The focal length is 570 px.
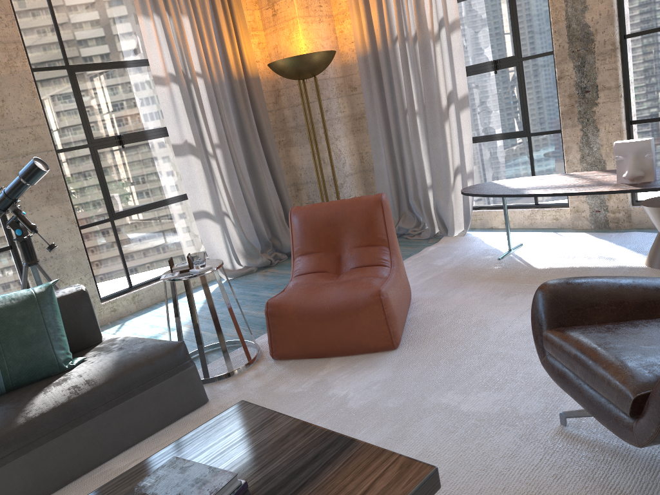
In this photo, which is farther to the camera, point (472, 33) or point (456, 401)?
point (472, 33)

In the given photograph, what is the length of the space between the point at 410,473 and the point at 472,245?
3.49 m

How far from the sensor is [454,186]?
5.17 meters

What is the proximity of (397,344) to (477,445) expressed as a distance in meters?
1.01

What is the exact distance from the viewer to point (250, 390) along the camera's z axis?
9.82 feet

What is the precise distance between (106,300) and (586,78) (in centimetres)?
422

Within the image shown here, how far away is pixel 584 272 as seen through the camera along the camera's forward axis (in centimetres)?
371

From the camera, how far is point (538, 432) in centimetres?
217

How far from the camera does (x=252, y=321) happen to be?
408 cm

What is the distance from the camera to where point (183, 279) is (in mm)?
3132

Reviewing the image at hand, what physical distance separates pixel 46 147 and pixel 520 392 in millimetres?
3809

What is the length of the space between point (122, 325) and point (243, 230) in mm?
1411

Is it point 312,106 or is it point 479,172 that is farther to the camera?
point 312,106

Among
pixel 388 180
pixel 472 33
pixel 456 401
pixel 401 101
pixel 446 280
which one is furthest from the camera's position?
pixel 388 180

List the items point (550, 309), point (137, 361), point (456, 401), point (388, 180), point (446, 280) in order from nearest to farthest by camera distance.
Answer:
1. point (550, 309)
2. point (456, 401)
3. point (137, 361)
4. point (446, 280)
5. point (388, 180)

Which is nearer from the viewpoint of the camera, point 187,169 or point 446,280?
point 446,280

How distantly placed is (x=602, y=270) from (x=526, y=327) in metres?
0.98

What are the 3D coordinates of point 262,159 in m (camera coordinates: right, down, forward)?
(-0.66, -0.86, 5.59)

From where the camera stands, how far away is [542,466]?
1.99 metres

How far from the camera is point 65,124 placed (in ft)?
14.9

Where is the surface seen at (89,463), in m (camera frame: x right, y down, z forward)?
(-1.06, 0.95, 2.51)

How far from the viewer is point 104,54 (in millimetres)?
4750

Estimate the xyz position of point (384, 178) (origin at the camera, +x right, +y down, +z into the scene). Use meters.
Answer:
(0.55, -0.69, 5.73)
